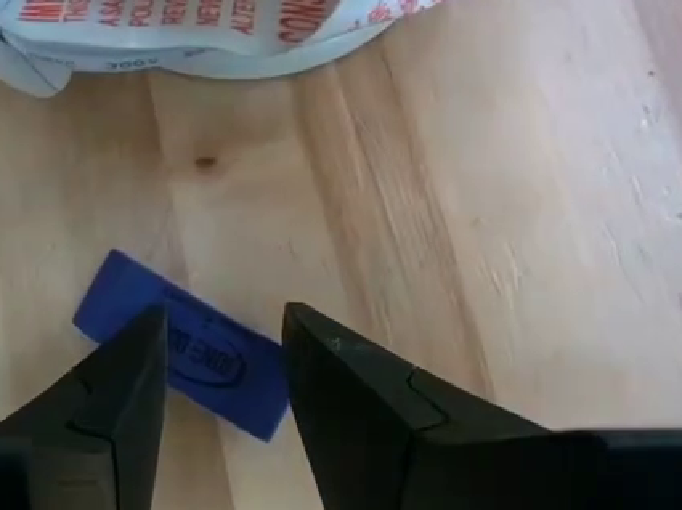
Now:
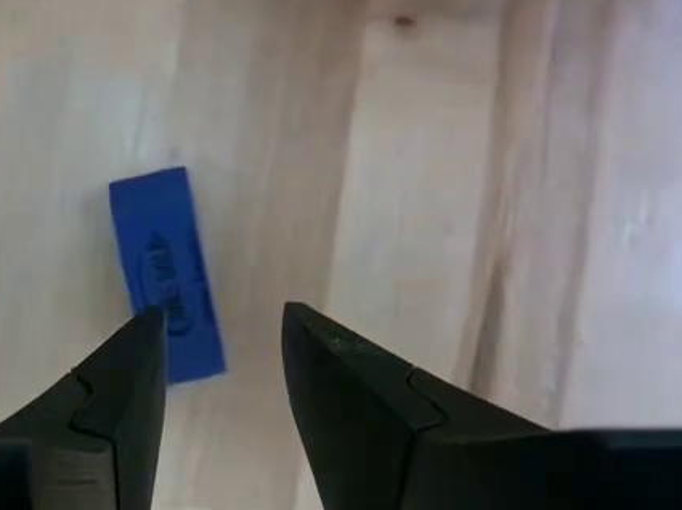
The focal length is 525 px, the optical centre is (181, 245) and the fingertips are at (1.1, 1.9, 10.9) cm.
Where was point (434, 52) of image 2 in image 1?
[246, 181]
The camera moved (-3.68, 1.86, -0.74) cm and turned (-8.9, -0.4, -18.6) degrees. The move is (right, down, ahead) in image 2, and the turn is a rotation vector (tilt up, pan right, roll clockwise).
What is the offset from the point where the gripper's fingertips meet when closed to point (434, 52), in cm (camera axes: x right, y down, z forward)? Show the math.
In image 1: (246, 181)
Lens distortion: small
With the camera's turn undone = (246, 181) rotated by (8.9, 0.4, 18.6) degrees = (282, 123)
Shift in x = 282 - 434 = -152 px
Pixels from centre = 282 - 181 = 101 px
Depth = (focal length * move right - pixels from centre * move ahead) / shift = (525 * (-3.68) - 101 * (-0.74)) / (-152) = (-1932 - (-74.74)) / (-152) = -1857.26 / (-152) = 12.2 cm
Right of the camera = (x - centre x) * depth / focal length = (434 - 181) * 12.2 / 525 = 5.9 cm
Down from the camera = (y - centre y) * depth / focal length = (52 - 245) * 12.2 / 525 = -4.5 cm
Offset = (right, down, depth) - fingertips = (5.9, -4.5, 12.2) - (1.1, 1.9, 10.9) = (4.8, -6.4, 1.3) cm
Between the fingers? no
